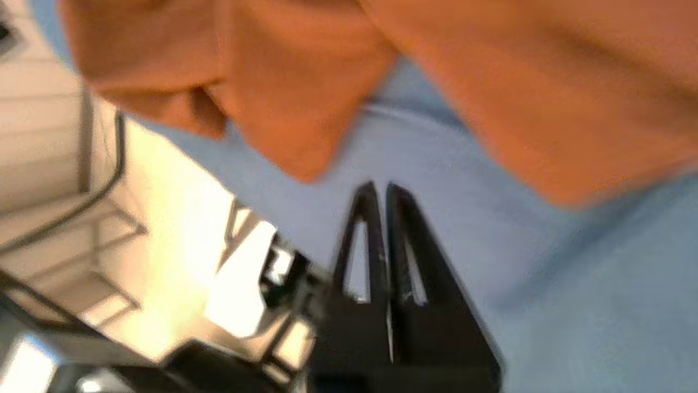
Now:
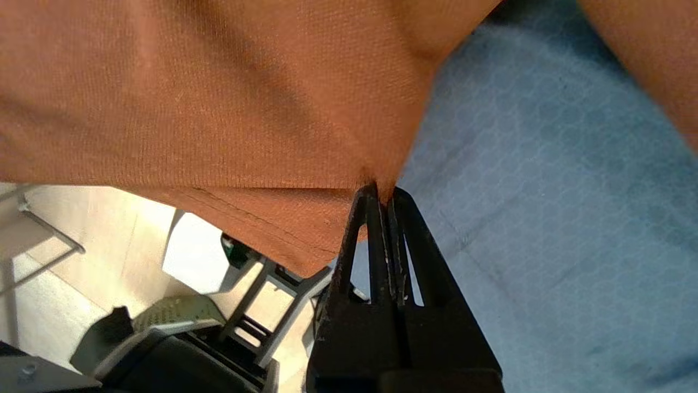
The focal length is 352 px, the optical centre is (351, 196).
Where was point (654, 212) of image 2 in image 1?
[469, 185]
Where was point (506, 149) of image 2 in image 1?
[387, 158]
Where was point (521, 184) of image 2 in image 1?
[400, 177]
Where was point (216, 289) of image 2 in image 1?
[253, 332]
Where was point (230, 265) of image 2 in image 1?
[265, 307]
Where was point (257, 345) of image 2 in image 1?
[286, 381]
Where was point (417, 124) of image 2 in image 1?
[342, 149]
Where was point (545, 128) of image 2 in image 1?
[403, 144]
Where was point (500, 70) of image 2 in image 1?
[376, 117]
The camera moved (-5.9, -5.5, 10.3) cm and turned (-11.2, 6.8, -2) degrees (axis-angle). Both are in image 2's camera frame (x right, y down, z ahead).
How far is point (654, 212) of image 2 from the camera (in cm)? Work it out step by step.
Same point in image 1: (469, 185)
Lens distortion: small
Without the rotation = (469, 185) rotated by (11.2, -6.8, 2) degrees = (428, 120)
Disparity in x = 428 - 654 = -226 px
Pixels from centre = 428 - 351 = 77 px
Depth = (focal length * move right - pixels from centre * move ahead) / disparity = (352 * (-5.9) - 77 * 10.3) / (-226) = (-2076.8 - 793.1) / (-226) = -2869.9 / (-226) = 12.7 cm
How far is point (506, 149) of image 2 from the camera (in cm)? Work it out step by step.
Same point in image 1: (387, 158)
Lens distortion: small
Without the rotation = (387, 158) rotated by (11.2, -6.8, 2) degrees = (348, 87)
Disparity in x = 348 - 506 = -158 px
Pixels from centre = 348 - 351 = -3 px
Depth = (focal length * move right - pixels from centre * move ahead) / disparity = (352 * (-5.9) - (-3) * 10.3) / (-158) = (-2076.8 - (-30.9)) / (-158) = -2045.9 / (-158) = 12.9 cm
